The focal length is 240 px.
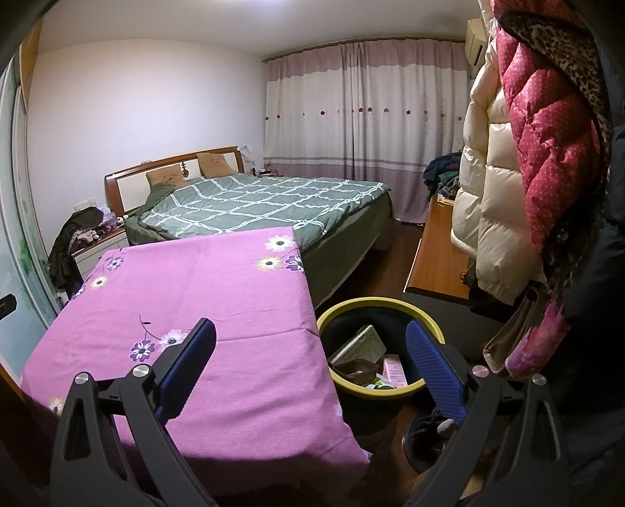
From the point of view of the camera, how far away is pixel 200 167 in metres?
2.561

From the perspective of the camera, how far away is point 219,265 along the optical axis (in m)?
0.528

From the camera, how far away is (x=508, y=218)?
0.282 m

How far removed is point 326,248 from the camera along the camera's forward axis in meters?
1.205

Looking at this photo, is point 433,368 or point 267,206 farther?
point 267,206

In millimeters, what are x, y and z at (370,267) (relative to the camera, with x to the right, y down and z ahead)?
(535, 108, 2064)

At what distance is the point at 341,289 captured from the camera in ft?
5.840

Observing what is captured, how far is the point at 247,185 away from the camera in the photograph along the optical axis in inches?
100.85

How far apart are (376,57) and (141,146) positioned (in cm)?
303.4

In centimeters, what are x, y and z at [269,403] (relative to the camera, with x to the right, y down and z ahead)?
(-4.6, 16.8, 23.3)

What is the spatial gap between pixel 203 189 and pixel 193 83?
5.006 feet

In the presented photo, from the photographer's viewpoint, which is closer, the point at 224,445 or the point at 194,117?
the point at 224,445

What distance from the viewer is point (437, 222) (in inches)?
49.91

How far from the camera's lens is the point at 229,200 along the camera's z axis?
1.971 m

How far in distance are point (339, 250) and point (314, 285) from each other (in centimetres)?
28.8

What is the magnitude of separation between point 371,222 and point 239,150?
2.363 meters

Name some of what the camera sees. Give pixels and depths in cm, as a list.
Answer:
- grey flat box (361, 343): 44.8 cm
- cloth (203, 280): 46.8 cm
- wooden desk (438, 252): 92.2 cm
- pink carton (392, 369): 43.4 cm
- dark plastic tray (356, 368): 41.2 cm

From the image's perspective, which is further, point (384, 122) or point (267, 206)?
point (384, 122)
